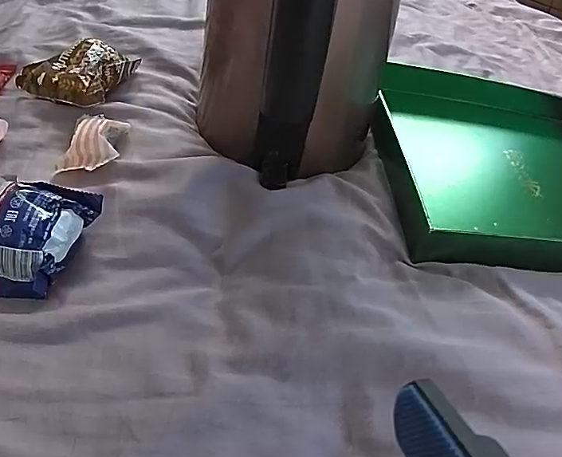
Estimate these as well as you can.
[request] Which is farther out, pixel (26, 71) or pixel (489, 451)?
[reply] Pixel (26, 71).
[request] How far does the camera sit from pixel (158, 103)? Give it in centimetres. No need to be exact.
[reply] 40 cm.
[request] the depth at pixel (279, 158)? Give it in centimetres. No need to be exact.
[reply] 35 cm.
